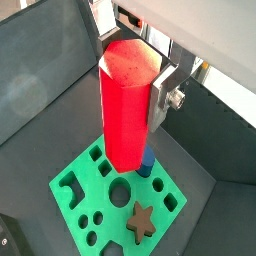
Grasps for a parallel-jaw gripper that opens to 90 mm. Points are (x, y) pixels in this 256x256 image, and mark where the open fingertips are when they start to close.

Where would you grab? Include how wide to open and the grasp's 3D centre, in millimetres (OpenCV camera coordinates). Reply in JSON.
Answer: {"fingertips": [[126, 205], [153, 244]], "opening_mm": 75, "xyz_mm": [29, 147, 315]}

